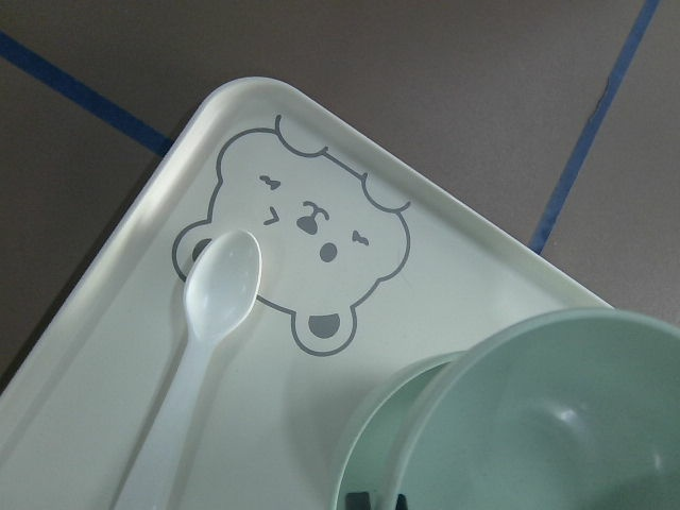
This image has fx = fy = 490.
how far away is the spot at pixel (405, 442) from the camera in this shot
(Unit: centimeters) 16.1
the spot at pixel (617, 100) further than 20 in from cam no
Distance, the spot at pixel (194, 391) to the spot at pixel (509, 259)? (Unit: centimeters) 18.6
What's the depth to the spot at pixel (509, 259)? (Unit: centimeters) 28.7
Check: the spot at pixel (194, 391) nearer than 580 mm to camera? yes
